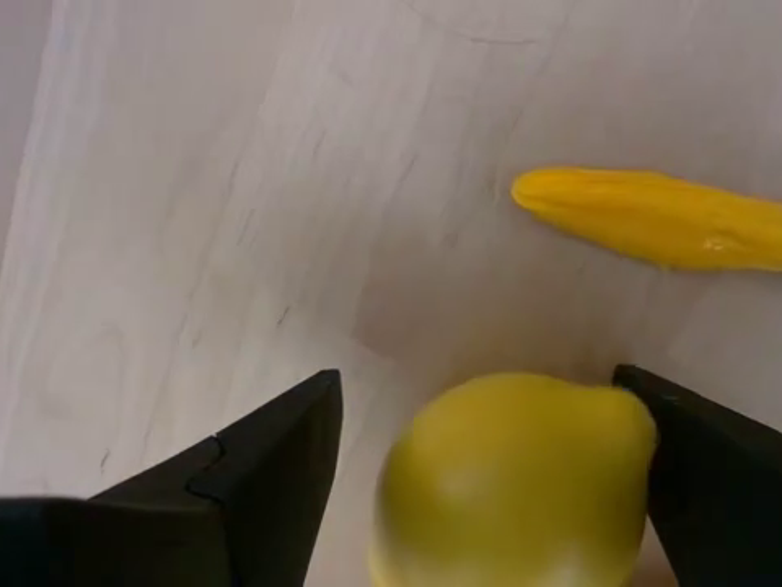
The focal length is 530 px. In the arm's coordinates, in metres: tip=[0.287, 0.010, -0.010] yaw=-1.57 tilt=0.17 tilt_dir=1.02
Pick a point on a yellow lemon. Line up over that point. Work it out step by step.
Yellow lemon: at (517, 478)
Spot straight below the gripper: (467, 390)
Gap right in the image ≈ 0.010 m
Gap up in the image ≈ 0.000 m
Image right, in the arm's axes = (cos(yaw), sin(yaw)) = (cos(-1.57), sin(-1.57)) = (0.001, -1.000)
Image up, in the arm's axes = (-sin(yaw), cos(yaw)) = (1.000, 0.001)
Move = gap right × image right + gap up × image up = 0.010 × (0.001, -1.000) + 0.000 × (1.000, 0.001) = (0.000, -0.010) m
Goal = tip + move = (0.287, 0.010) + (0.000, -0.010) = (0.287, 0.000) m
Length of the move = √(0.000² + (-0.010)²) = 0.010 m
Lined up before moving (within 0.02 m)? 0.010 < 0.02, so yes
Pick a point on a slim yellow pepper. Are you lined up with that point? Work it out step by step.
Slim yellow pepper: at (724, 232)
Spot straight below the gripper: (467, 390)
Gap right in the image ≈ 0.041 m
Gap up in the image ≈ 0.035 m
Image right, in the arm's axes = (cos(yaw), sin(yaw)) = (cos(-1.57), sin(-1.57)) = (0.001, -1.000)
Image up, in the arm's axes = (-sin(yaw), cos(yaw)) = (1.000, 0.001)
Move = gap right × image right + gap up × image up = 0.041 × (0.001, -1.000) + 0.035 × (1.000, 0.001) = (0.035, -0.041) m
Goal = tip + move = (0.287, 0.010) + (0.035, -0.041) = (0.322, -0.031) m
Length of the move = √(0.035² + (-0.041)²) = 0.054 m
Lined up (within 0.02 m)? 0.054 ≥ 0.02, so no
